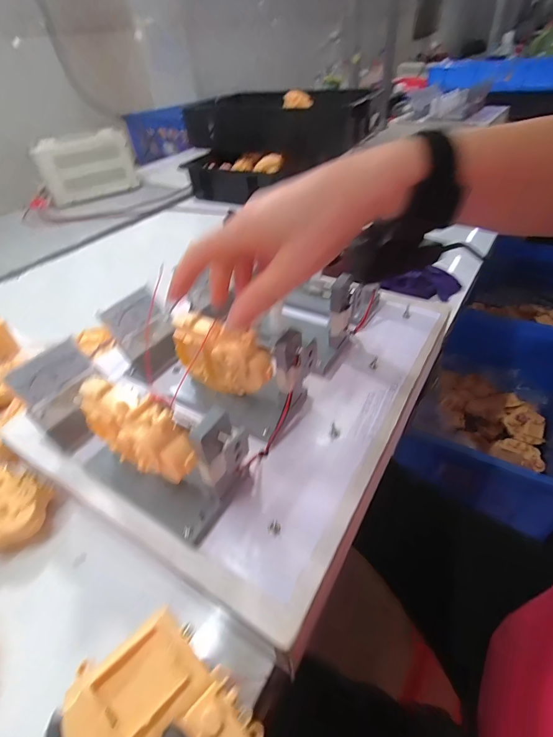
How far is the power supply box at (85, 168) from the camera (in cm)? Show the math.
Opposite edges: (39, 175), (132, 152)
True size ≈ 27.8 cm
Size in pixels = √((132 - 39)² + (175 - 152)²) = 96 px
Focal length ≈ 360 px
Depth = focal length · true size / size in pixels = 360 · 27.8 / 96 = 104.2 cm
